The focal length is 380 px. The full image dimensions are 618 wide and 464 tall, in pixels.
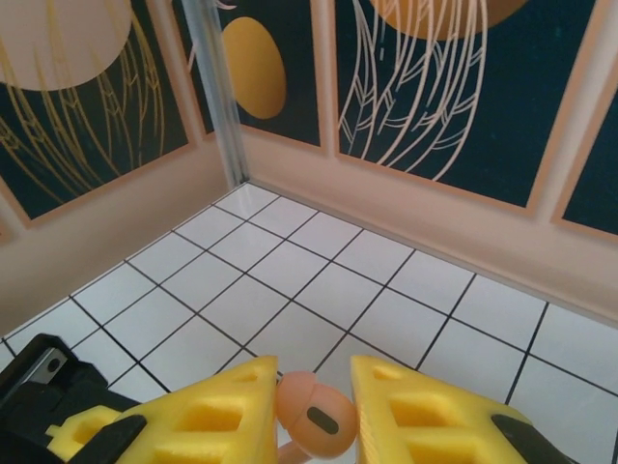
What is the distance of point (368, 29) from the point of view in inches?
20.35

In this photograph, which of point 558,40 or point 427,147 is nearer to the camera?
point 558,40

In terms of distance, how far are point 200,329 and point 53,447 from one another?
410mm

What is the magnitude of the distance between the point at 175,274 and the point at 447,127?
476 millimetres

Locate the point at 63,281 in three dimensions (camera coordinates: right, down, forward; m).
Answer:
(-0.424, 0.079, 0.654)

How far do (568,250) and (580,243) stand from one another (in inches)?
0.76

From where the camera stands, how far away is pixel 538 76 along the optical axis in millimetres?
420

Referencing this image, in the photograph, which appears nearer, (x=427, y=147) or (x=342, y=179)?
(x=427, y=147)

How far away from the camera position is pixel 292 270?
61.7 centimetres

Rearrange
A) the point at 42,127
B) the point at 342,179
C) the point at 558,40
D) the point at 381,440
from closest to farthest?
the point at 381,440, the point at 558,40, the point at 42,127, the point at 342,179

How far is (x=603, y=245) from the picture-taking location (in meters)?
0.47

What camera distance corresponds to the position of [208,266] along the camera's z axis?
0.64 meters

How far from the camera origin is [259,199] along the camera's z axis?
784 millimetres

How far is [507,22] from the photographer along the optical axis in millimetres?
411

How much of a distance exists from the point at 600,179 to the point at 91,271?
78.4 cm

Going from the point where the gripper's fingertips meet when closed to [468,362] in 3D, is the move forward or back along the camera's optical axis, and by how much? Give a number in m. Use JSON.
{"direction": "forward", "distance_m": 0.372}

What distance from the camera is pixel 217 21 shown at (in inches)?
26.96

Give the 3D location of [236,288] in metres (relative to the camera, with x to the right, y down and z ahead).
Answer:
(-0.113, 0.082, 0.595)

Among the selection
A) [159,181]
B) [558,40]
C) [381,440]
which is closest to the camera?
[381,440]

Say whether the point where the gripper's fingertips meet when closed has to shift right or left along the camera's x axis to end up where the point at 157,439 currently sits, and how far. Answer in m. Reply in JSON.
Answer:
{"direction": "left", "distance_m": 0.025}

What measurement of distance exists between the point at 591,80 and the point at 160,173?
0.68m

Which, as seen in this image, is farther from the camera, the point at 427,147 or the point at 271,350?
the point at 427,147

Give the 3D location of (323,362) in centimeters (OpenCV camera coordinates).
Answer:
(1.8, 16.0, 48.3)

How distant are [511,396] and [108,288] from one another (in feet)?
1.96

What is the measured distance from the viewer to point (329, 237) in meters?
0.67

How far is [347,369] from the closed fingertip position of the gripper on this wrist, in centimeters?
40.3

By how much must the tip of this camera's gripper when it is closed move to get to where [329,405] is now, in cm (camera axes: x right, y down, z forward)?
(0.3, 0.3, -0.9)
